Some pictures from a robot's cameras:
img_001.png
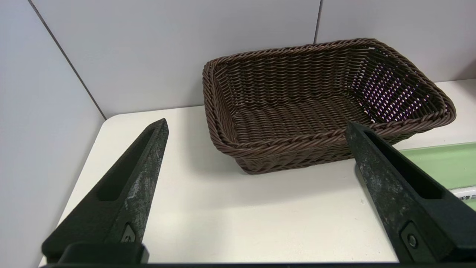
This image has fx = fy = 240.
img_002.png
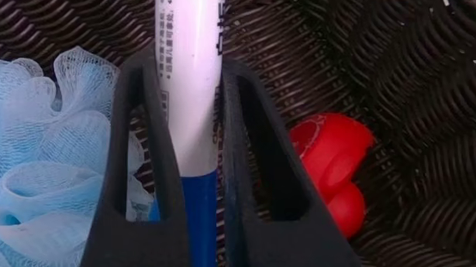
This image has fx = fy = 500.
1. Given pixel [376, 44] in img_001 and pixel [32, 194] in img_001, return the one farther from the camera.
pixel [376, 44] in img_001
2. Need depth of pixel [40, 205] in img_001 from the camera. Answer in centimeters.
The camera is 30.5 centimeters from pixel [40, 205] in img_001.
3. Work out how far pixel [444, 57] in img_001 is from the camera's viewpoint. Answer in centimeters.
43.2 centimeters or so.
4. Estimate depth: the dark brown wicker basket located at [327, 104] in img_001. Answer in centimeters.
Estimated at 42.8 centimeters.
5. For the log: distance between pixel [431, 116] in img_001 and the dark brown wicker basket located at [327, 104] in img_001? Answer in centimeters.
It comes to 17.0 centimeters.
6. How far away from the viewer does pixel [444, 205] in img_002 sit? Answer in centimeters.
Somewhere near 21.3 centimeters.
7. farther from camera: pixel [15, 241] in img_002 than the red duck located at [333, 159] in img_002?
no
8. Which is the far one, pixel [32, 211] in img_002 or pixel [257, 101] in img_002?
pixel [32, 211] in img_002
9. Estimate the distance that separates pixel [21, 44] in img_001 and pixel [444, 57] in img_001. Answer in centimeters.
Looks like 66.4 centimeters.
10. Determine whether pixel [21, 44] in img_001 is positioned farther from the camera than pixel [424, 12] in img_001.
no
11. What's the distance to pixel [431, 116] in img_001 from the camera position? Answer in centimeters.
Looks like 27.3 centimeters.
